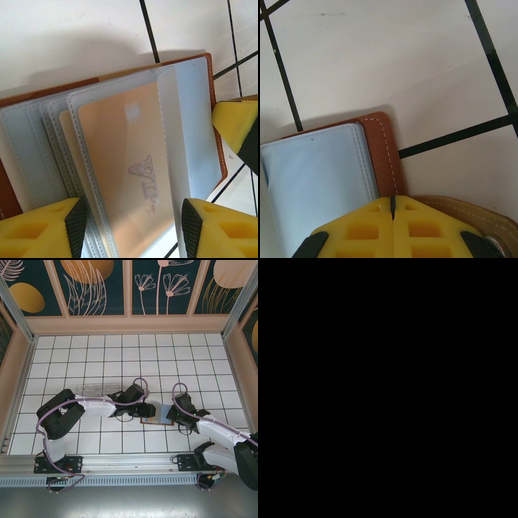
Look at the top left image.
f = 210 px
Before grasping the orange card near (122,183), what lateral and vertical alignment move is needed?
Move 0.5 cm to the left and 1.0 cm up.

